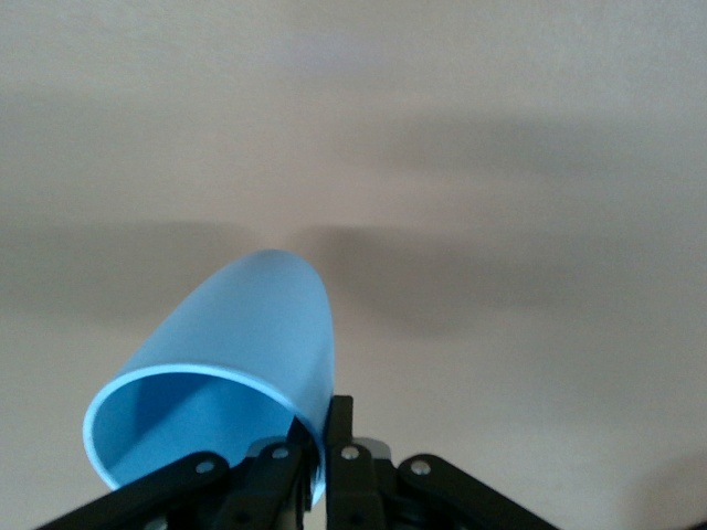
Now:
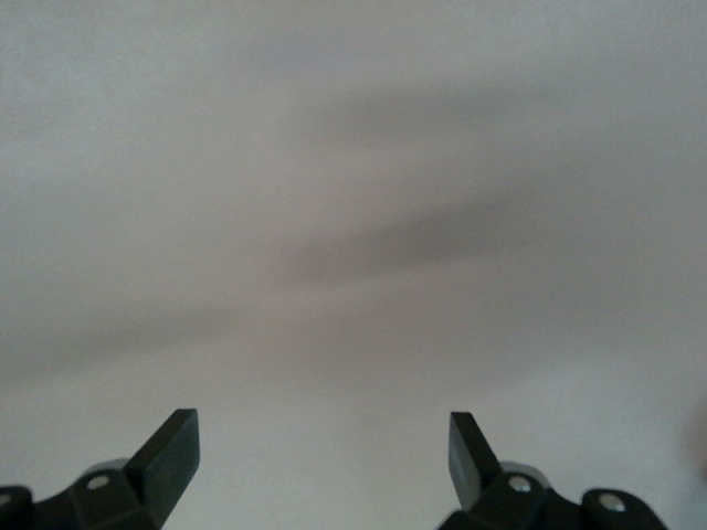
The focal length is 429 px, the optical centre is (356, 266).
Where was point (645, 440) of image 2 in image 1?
[588, 495]
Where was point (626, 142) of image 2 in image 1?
[650, 161]
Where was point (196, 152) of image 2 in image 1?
[153, 43]
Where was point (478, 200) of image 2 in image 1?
[467, 184]
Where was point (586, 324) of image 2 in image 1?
[554, 355]
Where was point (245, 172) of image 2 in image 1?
[207, 82]
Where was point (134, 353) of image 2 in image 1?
[46, 259]
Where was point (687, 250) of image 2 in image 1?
[686, 302]
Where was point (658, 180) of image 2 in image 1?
[675, 215]
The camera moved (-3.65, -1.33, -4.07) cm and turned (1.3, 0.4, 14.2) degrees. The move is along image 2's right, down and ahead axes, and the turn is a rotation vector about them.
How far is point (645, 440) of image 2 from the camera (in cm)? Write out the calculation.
In image 1: (588, 495)
Lens distortion: small
Corrected for the turn = (588, 495) rotated by (-1.3, -0.4, -14.2) degrees = (637, 442)
Parallax in x = 637 - 645 = -8 px, too small to triangulate
Depth by eye ≈ 46.6 cm
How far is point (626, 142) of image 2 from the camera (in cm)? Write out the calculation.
In image 1: (650, 161)
Lens distortion: small
Corrected for the turn = (650, 161) rotated by (-1.3, -0.4, -14.2) degrees = (611, 104)
Parallax in y = 104 - 142 = -38 px
Pixels from centre = 104 - 266 = -162 px
Depth = (focal length · move down - pixels from centre · move ahead) / parallax = (429 · (-1.33) - (-162) · (-4.07)) / (-38) = (-570.57 - 659.34) / (-38) = -1229.91 / (-38) = 32.4 cm
